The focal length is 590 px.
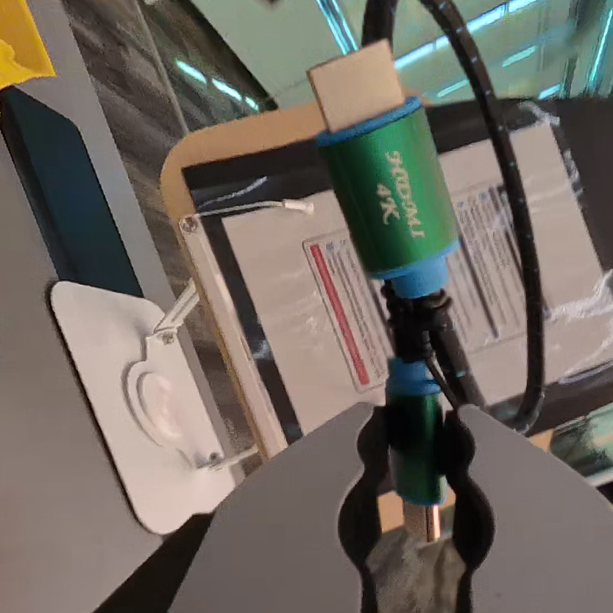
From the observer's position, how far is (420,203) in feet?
0.380

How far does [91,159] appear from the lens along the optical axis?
2.333 feet

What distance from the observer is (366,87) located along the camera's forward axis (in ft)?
0.369

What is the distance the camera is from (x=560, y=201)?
0.498m
